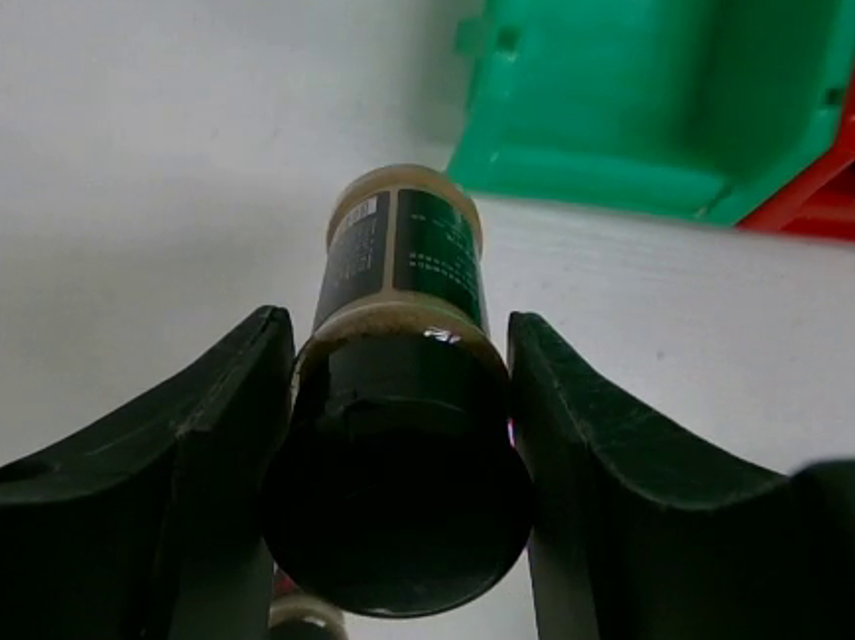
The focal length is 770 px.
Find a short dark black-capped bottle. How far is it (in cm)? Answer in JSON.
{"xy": [398, 487], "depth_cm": 11.1}
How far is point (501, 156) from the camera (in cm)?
27.4
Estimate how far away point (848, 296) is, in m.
0.36
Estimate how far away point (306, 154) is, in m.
0.31
